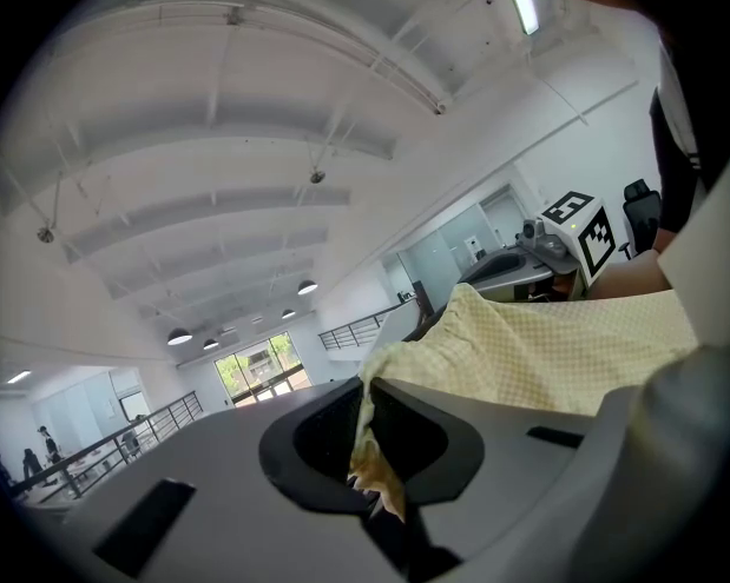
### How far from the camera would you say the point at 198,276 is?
3.39 meters

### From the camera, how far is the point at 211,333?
5.33 meters

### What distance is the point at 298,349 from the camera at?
6.53 meters

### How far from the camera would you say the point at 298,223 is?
4.14 meters

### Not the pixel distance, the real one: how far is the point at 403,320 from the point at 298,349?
4.90 meters

